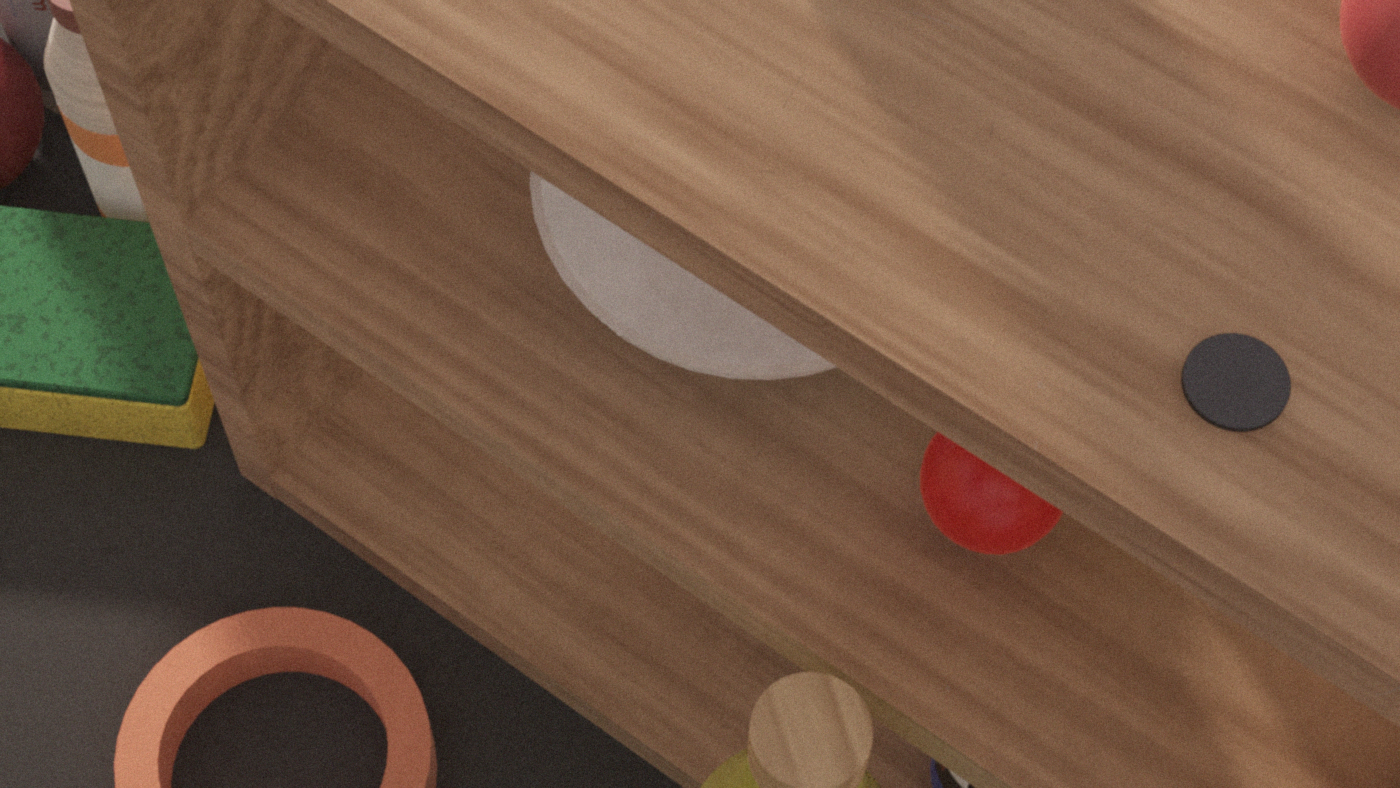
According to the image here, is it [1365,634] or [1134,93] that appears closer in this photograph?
[1365,634]

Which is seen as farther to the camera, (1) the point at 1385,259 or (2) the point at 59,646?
(2) the point at 59,646

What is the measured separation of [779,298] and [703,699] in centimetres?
34.2

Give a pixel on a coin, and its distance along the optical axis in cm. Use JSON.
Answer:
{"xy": [1235, 382], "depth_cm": 47.3}

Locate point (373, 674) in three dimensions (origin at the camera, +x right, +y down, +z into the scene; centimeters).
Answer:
(-11.0, 9.4, 80.1)

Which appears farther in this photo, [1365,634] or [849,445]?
[849,445]

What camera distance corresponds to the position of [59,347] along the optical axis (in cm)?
83.8

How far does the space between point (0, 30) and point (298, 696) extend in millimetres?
314

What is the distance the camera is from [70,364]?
83.5 cm

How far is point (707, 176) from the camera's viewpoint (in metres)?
0.496

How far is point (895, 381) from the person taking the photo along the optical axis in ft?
1.586

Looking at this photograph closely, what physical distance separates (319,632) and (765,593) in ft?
0.739

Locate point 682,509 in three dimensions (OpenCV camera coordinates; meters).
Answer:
(-0.005, 0.032, 0.650)

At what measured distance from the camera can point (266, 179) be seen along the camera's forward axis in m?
0.697

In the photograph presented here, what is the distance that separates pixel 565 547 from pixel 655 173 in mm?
351

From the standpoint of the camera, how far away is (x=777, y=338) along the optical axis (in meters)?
0.670

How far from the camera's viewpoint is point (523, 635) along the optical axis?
81.6 centimetres

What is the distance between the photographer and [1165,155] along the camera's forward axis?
0.500m
